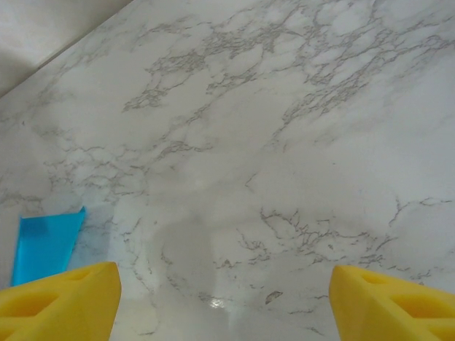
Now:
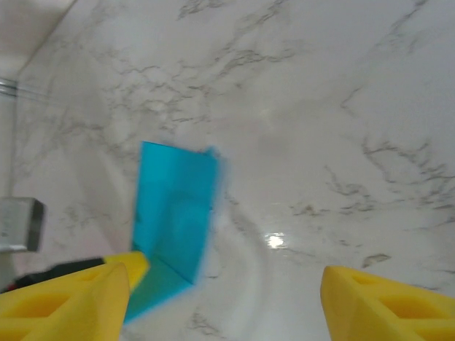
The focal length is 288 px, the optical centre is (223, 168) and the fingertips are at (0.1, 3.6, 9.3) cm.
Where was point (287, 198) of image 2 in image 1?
[211, 255]
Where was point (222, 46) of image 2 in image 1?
[159, 136]
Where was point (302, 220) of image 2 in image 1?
[223, 272]
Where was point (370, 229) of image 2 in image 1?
[269, 274]
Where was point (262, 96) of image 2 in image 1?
[191, 176]
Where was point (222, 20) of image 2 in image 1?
[159, 117]
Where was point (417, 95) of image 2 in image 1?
[289, 179]
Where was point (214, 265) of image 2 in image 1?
[151, 321]
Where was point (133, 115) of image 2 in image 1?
[77, 188]
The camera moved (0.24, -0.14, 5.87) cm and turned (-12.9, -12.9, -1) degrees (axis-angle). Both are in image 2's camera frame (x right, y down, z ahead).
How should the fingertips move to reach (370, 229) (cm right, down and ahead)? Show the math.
Match in image 1: (269, 274)
Lens distortion: small
With the camera's turn undone = (269, 274) rotated by (12.9, 12.9, 1) degrees = (333, 210)
Shift in x = 333 - 370 = -37 px
Pixels from centre = 333 - 223 = 110 px
Depth = (focal length · move right - pixels from centre · move ahead) / shift = (288 · 0.24 - 110 · 5.87) / (-37) = (69.12 - 645.7) / (-37) = -576.58 / (-37) = 15.6 cm
Right of the camera = (x - centre x) · depth / focal length = (370 - 223) · 15.6 / 288 = 8.0 cm
Down from the camera = (y - centre y) · depth / focal length = (229 - 168) · 15.6 / 288 = 3.3 cm
From the fingertips = (right, down, depth) - fingertips = (8.0, 3.3, 15.6) - (0.1, 3.6, 9.3) = (7.9, -0.3, 6.3) cm
Between the fingers? no
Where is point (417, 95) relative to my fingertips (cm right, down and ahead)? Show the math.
Match in image 1: (289, 179)
Lens distortion: small
With the camera's turn undone = (289, 179) rotated by (12.9, 12.9, 1) degrees = (365, 113)
Shift in x = 365 - 417 = -52 px
Pixels from centre = 365 - 223 = 142 px
Depth = (focal length · move right - pixels from centre · move ahead) / shift = (288 · 0.24 - 142 · 5.87) / (-52) = (69.12 - 833.54) / (-52) = -764.42 / (-52) = 14.7 cm
Right of the camera = (x - centre x) · depth / focal length = (417 - 223) · 14.7 / 288 = 9.9 cm
Down from the camera = (y - centre y) · depth / focal length = (95 - 168) · 14.7 / 288 = -3.7 cm
From the fingertips = (right, down, depth) - fingertips = (9.9, -3.7, 14.7) - (0.1, 3.6, 9.3) = (9.8, -7.3, 5.4) cm
Between the fingers? no
